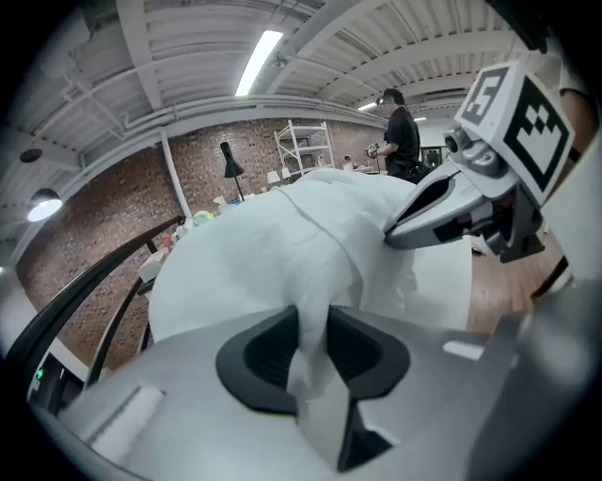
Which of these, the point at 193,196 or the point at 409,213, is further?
the point at 193,196

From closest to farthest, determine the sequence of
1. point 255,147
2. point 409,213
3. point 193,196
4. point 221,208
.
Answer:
1. point 409,213
2. point 221,208
3. point 193,196
4. point 255,147

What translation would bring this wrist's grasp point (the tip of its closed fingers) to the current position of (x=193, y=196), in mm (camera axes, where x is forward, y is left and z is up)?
(2000, 1983, 769)

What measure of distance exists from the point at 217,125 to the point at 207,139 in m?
0.348

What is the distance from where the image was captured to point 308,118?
119.71 inches

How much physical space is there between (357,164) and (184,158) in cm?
474.9

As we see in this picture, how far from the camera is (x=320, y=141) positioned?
11.070ft

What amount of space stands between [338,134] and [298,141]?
148.7 centimetres

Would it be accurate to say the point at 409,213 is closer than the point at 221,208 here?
Yes

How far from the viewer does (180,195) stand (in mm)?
1875

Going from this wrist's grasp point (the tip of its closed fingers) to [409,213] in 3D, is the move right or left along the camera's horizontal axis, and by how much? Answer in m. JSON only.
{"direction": "right", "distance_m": 0.110}

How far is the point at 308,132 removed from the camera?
2.798 meters

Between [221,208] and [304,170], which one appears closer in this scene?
[221,208]

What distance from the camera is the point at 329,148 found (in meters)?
2.864

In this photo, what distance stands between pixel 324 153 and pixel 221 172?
8.160 feet

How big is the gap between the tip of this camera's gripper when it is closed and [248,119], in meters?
3.445

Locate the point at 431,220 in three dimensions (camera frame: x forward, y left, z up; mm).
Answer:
(93, -103, 13)

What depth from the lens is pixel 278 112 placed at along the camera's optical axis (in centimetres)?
255.8

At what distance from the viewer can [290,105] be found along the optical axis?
249.6cm

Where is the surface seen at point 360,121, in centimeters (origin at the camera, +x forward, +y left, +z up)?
(405.0, -199.8, 411.0)

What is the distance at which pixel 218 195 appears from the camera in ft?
7.762

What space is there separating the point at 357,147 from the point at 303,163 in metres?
2.443

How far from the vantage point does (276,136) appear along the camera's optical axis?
8.675 feet

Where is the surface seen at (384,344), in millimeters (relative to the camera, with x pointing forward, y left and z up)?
(57, -41, -55)

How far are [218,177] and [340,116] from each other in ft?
12.964

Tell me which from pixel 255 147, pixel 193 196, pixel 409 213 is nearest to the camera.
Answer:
pixel 409 213
